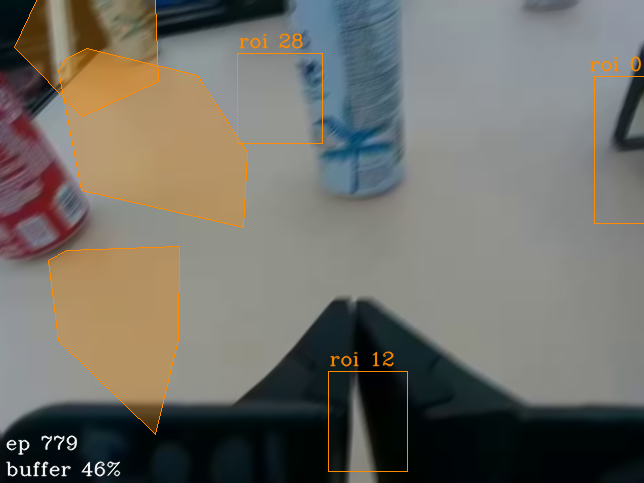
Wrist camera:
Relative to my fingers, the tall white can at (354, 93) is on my right.
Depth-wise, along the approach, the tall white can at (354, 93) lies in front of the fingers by 15 centimeters.
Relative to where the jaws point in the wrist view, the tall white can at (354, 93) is 5 centimeters up.
